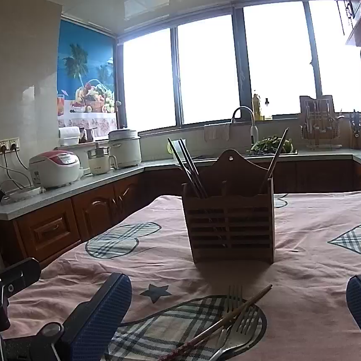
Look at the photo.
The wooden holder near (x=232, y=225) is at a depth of 41 cm.
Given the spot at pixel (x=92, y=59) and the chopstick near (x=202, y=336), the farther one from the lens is the spot at pixel (x=92, y=59).
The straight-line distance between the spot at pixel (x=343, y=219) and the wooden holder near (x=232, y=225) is 30 cm.
